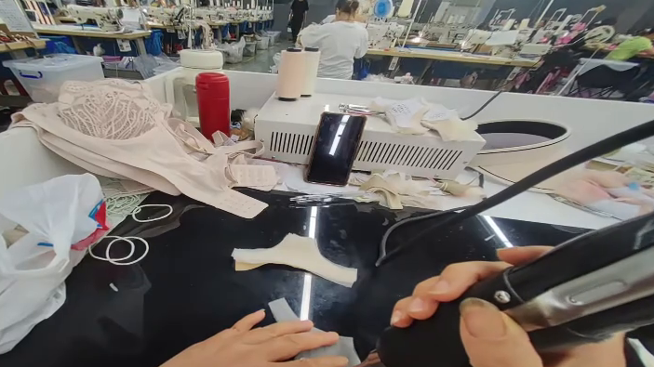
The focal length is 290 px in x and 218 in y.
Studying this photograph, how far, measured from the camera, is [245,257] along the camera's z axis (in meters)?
0.312

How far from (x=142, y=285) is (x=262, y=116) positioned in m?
0.432

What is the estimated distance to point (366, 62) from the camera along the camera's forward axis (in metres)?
3.141

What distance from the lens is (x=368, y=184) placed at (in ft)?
1.782

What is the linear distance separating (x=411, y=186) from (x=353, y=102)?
0.275 meters

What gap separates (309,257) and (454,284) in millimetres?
210

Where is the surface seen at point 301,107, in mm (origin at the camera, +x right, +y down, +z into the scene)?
(-60, -202, 634)

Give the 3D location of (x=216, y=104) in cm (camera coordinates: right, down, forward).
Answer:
(-22.0, -20.3, 57.2)

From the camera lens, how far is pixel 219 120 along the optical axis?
1.958ft

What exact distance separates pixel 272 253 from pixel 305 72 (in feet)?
1.695

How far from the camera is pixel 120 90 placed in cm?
35.6

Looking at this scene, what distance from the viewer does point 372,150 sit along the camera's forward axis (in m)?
0.573

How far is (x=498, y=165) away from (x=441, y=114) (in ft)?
0.681

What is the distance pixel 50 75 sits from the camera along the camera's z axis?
1.591 meters

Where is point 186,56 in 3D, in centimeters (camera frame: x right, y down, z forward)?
(-30.8, -36.3, 64.1)

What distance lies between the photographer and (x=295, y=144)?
1.889ft

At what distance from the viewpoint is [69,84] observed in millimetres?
340
